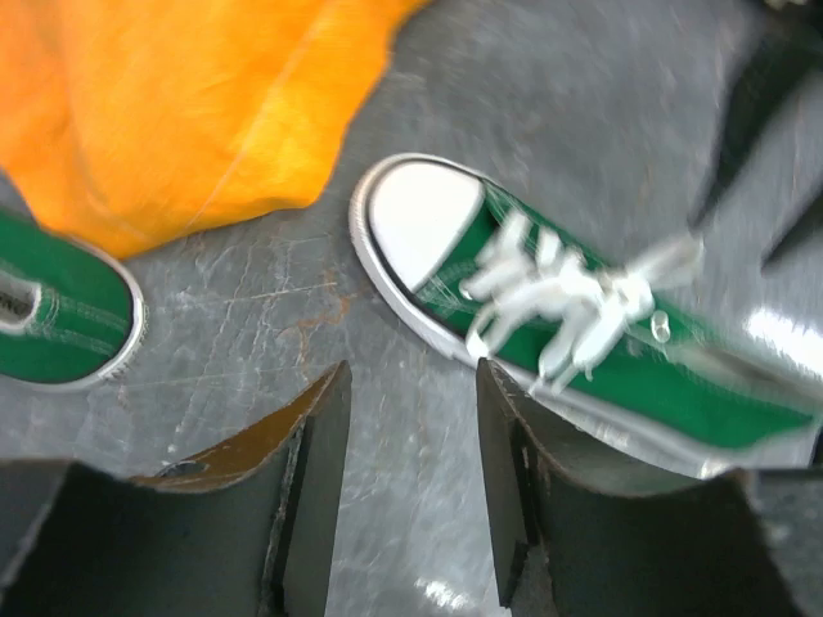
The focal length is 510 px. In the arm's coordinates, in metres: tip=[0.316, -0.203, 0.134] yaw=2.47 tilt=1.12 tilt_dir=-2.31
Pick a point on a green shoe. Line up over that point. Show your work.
Green shoe: at (72, 309)
Going straight down, the gripper lands at: (386, 400)
Gap right in the image ≈ -0.128 m
Gap up in the image ≈ 0.031 m
Image right, in the arm's axes = (cos(yaw), sin(yaw)) = (cos(2.47), sin(2.47)) = (-0.783, 0.622)
Image up, in the arm's axes = (-sin(yaw), cos(yaw)) = (-0.622, -0.783)
Move = gap right × image right + gap up × image up = -0.128 × (-0.783, 0.622) + 0.031 × (-0.622, -0.783) = (0.081, -0.104) m
New position = tip + move = (0.316, -0.203) + (0.081, -0.104) = (0.397, -0.307) m
Distance to move = √(0.081² + (-0.104)²) = 0.132 m
Lined up to begin with (within 0.02 m)? 0.132 ≥ 0.02, so no
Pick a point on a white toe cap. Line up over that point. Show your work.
White toe cap: at (425, 205)
Going straight down, the gripper lands at: (386, 400)
Gap right in the image ≈ 0.016 m
Gap up in the image ≈ 0.093 m
Image right, in the arm's axes = (cos(yaw), sin(yaw)) = (cos(2.47), sin(2.47)) = (-0.783, 0.622)
Image up, in the arm's axes = (-sin(yaw), cos(yaw)) = (-0.622, -0.783)
Move = gap right × image right + gap up × image up = 0.016 × (-0.783, 0.622) + 0.093 × (-0.622, -0.783) = (-0.070, -0.063) m
New position = tip + move = (0.316, -0.203) + (-0.070, -0.063) = (0.246, -0.266) m
Distance to move = √((-0.070)² + (-0.063)²) = 0.094 m
Lined up to begin with (within 0.02 m)? 0.094 ≥ 0.02, so no
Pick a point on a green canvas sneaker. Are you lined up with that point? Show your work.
Green canvas sneaker: at (481, 275)
Going straight down, the gripper lands at: (386, 400)
Gap right in the image ≈ 0.042 m
Gap up in the image ≈ 0.055 m
Image right, in the arm's axes = (cos(yaw), sin(yaw)) = (cos(2.47), sin(2.47)) = (-0.783, 0.622)
Image up, in the arm's axes = (-sin(yaw), cos(yaw)) = (-0.622, -0.783)
Move = gap right × image right + gap up × image up = 0.042 × (-0.783, 0.622) + 0.055 × (-0.622, -0.783) = (-0.067, -0.017) m
New position = tip + move = (0.316, -0.203) + (-0.067, -0.017) = (0.249, -0.220) m
Distance to move = √((-0.067)² + (-0.017)²) = 0.069 m
Lined up (within 0.02 m)? 0.069 ≥ 0.02, so no
